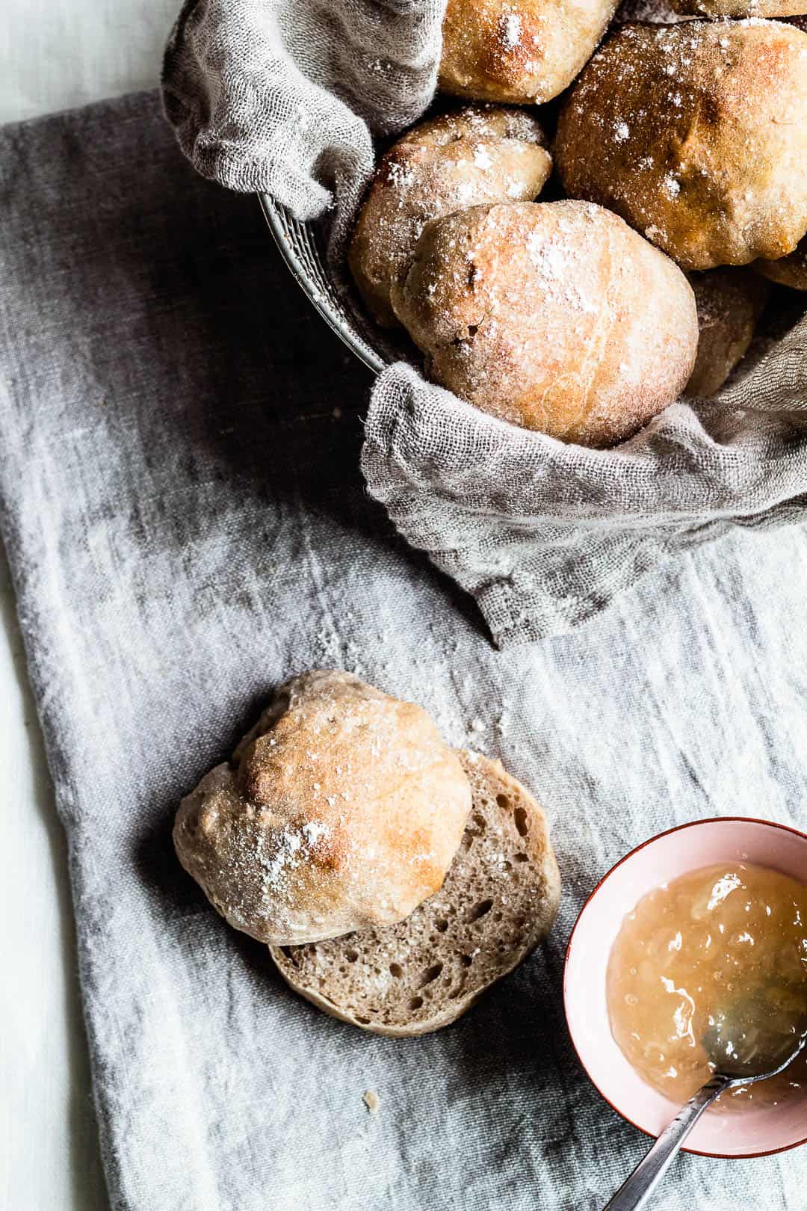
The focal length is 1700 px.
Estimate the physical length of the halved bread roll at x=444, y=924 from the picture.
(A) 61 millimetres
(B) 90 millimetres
B
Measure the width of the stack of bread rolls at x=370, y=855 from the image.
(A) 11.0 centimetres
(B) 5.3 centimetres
A
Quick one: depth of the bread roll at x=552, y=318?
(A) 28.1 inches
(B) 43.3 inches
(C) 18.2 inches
C
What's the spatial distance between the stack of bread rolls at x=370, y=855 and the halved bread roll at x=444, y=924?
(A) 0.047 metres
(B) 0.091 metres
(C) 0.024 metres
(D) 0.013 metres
A
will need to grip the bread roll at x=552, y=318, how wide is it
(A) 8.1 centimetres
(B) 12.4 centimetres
A
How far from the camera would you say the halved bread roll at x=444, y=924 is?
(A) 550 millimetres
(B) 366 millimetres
A
